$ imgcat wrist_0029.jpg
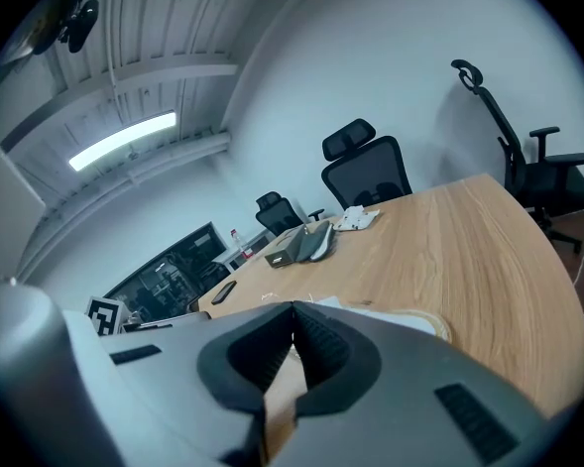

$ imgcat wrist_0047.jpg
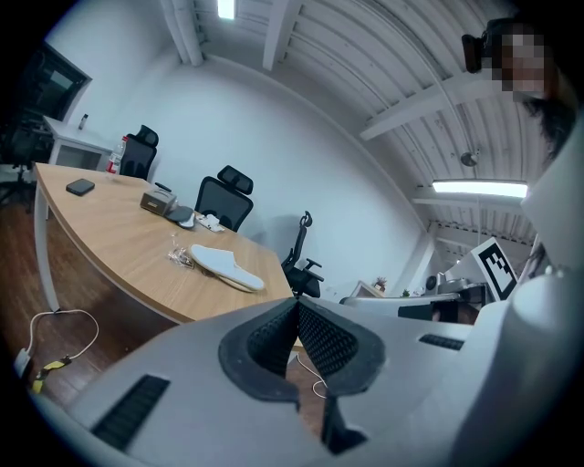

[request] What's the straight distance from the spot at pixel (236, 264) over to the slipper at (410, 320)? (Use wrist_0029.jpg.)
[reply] 2.05 meters.
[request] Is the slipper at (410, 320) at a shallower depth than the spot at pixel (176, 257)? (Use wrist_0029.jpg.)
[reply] Yes.
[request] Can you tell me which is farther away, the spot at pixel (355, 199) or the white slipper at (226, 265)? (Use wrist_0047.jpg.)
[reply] The spot at pixel (355, 199).
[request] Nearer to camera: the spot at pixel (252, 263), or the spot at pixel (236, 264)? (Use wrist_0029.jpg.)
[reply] The spot at pixel (252, 263).
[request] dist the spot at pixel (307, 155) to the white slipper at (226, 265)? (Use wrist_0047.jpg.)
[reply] 1.79 meters.
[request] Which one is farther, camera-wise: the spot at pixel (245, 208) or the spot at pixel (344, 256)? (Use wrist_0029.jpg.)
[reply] The spot at pixel (245, 208).
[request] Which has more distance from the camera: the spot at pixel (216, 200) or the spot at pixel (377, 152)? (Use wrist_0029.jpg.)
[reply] The spot at pixel (216, 200).
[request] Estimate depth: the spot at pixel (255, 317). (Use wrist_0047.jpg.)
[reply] 0.07 meters.
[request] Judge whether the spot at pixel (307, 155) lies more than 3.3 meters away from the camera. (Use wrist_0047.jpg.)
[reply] No.
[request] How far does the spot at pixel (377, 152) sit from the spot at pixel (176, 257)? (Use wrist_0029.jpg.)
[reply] 3.06 meters.
